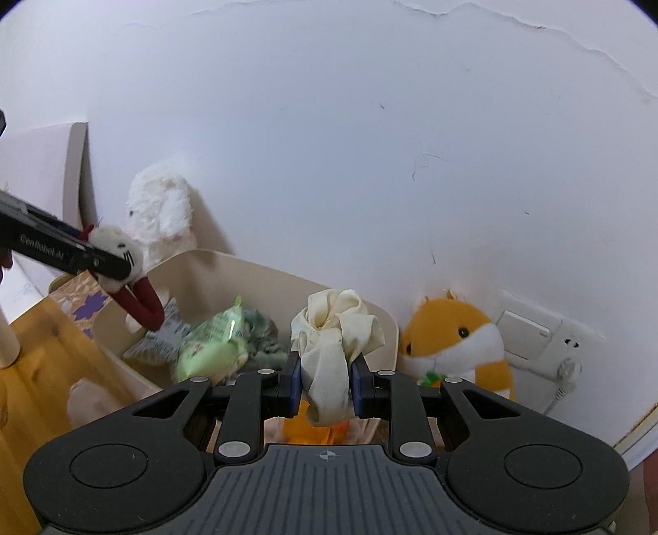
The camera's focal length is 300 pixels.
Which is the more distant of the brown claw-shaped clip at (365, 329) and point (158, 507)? can't see any brown claw-shaped clip
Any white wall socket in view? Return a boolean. true
